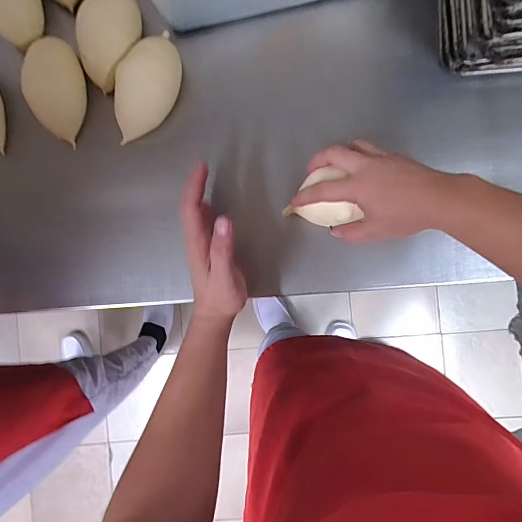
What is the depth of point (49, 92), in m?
0.451
